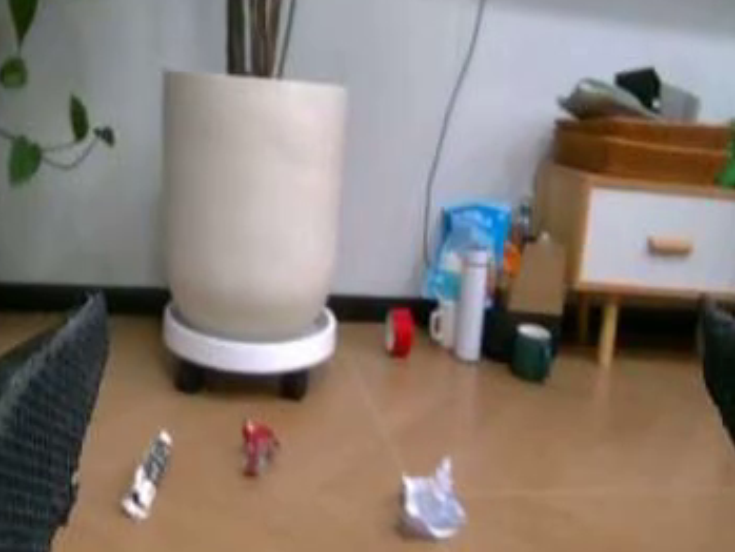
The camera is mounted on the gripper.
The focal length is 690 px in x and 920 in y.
Q: Tell me how far into the scene point 460,268 sits, measured from the camera. Roughly is fine.
A: 1.8 m
Q: Tell me how far into the scene the tissue at 432,504 sits, measured from the camera. Roughly is fine.
A: 1.1 m
Q: Tell me how far into the scene the stick wrapper at 148,472 sits, measured from the camera. Roughly is fine.
A: 1.1 m
Q: Tell me how far into the scene point 599,350 sits, measured from the camera. Roughly is fine.
A: 1.9 m
Q: Tell me how far into the scene point 474,449 sits, measured from the camera. Roughly is fine.
A: 1.4 m
Q: Tell me how far into the scene point 436,491 sits, measured from the camera. Roughly is fine.
A: 1.1 m
Q: Now determine: point 632,331 or point 175,112, which is farther from the camera?
A: point 632,331
